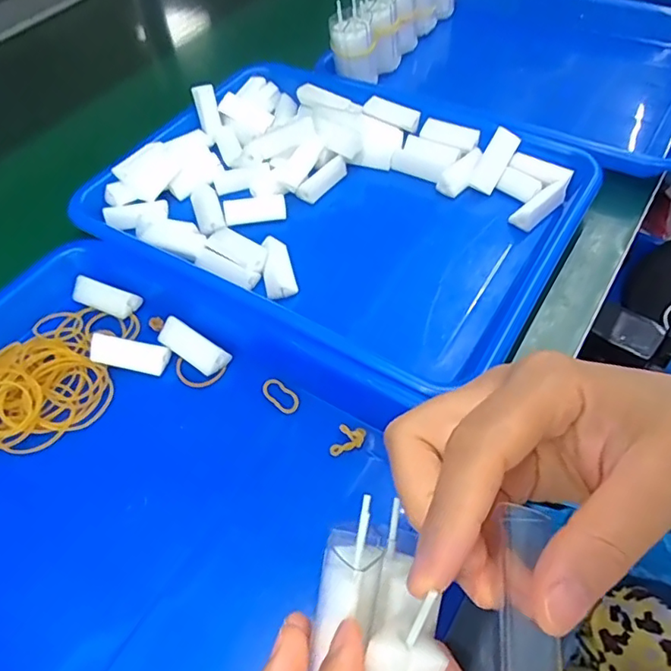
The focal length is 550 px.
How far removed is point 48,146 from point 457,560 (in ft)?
5.758

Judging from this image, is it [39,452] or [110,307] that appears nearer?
[39,452]

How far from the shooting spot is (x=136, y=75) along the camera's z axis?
155.4cm

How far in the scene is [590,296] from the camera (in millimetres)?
353

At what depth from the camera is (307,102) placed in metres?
0.474

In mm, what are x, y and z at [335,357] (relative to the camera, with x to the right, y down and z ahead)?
(0, 13, 308)

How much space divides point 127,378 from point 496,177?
301 millimetres

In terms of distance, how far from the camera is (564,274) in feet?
1.228

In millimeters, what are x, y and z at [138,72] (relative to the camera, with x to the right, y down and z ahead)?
(-559, -746, 1551)

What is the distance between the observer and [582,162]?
1.328ft

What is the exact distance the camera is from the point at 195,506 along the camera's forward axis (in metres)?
0.285

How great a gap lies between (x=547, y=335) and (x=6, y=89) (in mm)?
1627

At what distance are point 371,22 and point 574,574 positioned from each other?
1.593 feet

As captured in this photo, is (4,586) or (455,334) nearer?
(4,586)

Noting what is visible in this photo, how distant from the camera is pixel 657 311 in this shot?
67.1 centimetres

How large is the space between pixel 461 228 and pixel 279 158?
6.23 inches

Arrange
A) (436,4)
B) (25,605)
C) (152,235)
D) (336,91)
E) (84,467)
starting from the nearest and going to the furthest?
1. (25,605)
2. (84,467)
3. (152,235)
4. (336,91)
5. (436,4)

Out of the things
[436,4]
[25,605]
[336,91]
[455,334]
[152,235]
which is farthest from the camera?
[436,4]

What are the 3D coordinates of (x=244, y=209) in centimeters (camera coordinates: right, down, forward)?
(-6.9, -9.6, 41.4)

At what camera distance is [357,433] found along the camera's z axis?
0.984ft

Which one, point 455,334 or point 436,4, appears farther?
point 436,4

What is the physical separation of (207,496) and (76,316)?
6.52 inches

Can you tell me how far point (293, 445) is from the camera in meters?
0.303
